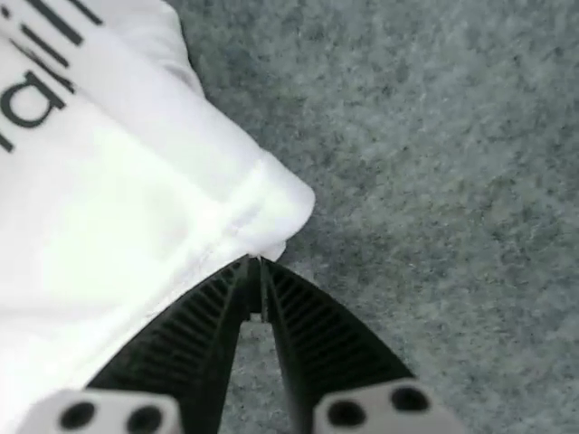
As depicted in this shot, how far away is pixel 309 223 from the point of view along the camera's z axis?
0.141 m

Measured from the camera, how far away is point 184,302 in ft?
0.348

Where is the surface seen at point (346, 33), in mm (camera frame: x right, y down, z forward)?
(18, -51, 118)

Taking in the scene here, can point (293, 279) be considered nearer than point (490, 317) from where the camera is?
Yes

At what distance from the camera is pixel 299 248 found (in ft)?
0.476

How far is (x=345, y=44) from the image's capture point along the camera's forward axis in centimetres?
12.0

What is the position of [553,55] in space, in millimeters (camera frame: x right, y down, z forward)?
(79, -46, 121)

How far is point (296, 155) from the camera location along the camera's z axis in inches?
5.20

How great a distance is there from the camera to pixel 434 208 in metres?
0.139

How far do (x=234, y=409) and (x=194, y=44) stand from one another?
0.143 meters

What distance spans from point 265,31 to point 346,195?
2.23 inches

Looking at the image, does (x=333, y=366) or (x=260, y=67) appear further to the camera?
(x=260, y=67)

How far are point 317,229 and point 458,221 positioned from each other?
0.048 meters

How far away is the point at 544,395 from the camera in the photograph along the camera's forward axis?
17.1 cm

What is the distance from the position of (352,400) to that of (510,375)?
0.125 meters

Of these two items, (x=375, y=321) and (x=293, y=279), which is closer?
(x=293, y=279)

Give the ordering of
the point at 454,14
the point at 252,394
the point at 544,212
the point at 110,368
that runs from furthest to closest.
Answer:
the point at 252,394 → the point at 544,212 → the point at 454,14 → the point at 110,368

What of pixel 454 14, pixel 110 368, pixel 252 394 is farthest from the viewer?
pixel 252 394

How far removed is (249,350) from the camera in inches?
6.40

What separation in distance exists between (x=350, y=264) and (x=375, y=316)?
2.5 centimetres

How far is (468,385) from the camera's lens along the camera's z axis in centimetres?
16.9

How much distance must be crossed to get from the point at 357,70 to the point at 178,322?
0.086m

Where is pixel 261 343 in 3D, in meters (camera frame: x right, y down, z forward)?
(-0.009, 0.051, 0.161)
